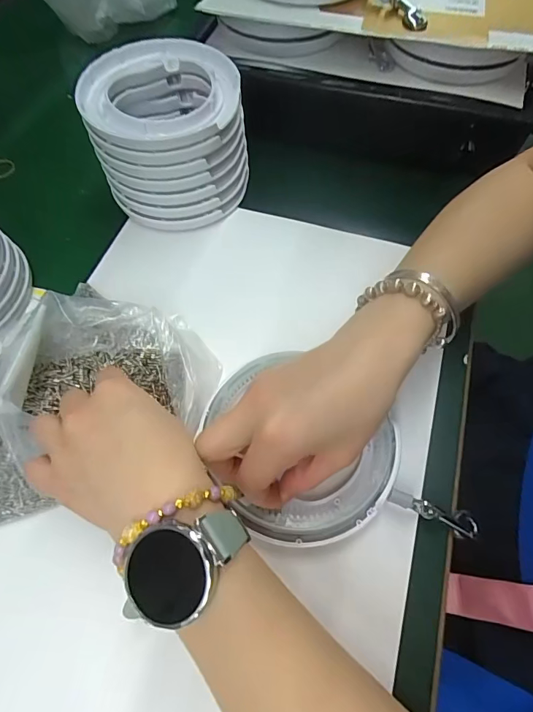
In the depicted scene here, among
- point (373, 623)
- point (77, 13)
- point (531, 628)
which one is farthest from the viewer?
point (77, 13)

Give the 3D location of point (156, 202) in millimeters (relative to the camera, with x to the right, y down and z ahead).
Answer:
(-97, -135, 370)

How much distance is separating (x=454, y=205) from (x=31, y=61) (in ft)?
2.195

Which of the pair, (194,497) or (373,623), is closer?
(194,497)

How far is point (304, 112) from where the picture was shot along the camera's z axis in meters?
0.409

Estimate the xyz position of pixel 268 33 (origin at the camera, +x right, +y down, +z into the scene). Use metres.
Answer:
(0.002, -0.289, 0.377)

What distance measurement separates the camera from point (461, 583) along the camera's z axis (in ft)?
1.147

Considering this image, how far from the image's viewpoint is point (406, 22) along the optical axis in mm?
354

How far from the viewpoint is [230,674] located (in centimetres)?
17.0

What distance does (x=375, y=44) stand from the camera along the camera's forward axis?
37.0 centimetres

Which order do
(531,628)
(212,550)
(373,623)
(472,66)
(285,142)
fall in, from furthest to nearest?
(285,142) → (472,66) → (531,628) → (373,623) → (212,550)

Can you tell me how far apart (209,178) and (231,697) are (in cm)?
35.2

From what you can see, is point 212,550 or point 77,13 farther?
point 77,13

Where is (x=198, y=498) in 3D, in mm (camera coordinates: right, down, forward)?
(-31, 64, 189)

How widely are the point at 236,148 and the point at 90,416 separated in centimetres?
27.0

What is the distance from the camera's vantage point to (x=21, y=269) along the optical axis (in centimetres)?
37.4

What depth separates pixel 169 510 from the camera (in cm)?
18.7

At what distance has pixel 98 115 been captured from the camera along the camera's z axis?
341 mm

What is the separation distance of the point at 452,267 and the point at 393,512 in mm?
160

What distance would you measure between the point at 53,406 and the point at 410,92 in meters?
0.402

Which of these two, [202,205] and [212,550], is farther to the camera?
[202,205]

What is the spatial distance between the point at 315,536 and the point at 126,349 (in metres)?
0.191

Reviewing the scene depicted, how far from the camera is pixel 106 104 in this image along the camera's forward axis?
338 millimetres
